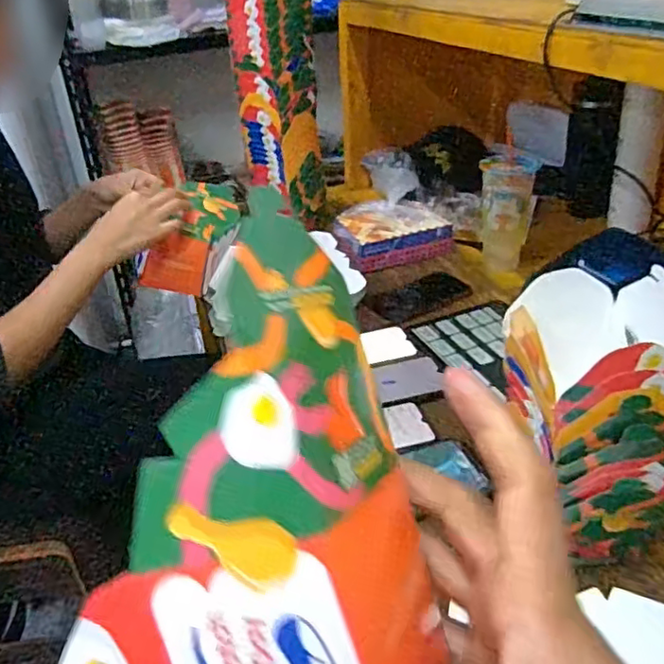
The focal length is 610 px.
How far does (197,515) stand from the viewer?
20.2cm

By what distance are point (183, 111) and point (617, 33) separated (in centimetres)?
149.4

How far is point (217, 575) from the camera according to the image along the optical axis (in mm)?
204

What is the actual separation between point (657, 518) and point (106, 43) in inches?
61.51

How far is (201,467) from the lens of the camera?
20.3 centimetres

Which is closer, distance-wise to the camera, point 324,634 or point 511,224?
point 324,634

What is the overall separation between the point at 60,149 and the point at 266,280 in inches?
63.77

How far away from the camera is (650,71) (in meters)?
0.577

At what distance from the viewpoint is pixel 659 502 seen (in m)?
0.530

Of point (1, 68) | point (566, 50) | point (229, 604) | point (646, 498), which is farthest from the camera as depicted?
point (1, 68)

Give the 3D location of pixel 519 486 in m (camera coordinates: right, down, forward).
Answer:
(0.067, 0.055, 0.233)

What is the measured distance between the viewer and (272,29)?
919 millimetres

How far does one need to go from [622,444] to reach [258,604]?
0.370 metres

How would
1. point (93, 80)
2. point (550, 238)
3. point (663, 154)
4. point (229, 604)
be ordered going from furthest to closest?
point (93, 80) > point (550, 238) > point (663, 154) > point (229, 604)

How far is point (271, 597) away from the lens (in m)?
0.203

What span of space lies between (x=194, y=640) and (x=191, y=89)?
185.9 cm

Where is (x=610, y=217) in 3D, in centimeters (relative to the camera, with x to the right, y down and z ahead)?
(47.7, -20.2, 110.5)

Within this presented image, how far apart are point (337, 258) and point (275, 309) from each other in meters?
0.818

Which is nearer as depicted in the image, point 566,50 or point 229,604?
point 229,604

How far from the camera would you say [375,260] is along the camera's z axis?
1045 millimetres

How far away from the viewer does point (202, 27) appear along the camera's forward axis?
1606 mm

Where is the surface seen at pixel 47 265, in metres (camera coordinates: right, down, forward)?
(-0.354, -0.083, 0.721)

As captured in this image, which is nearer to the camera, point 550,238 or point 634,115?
point 634,115
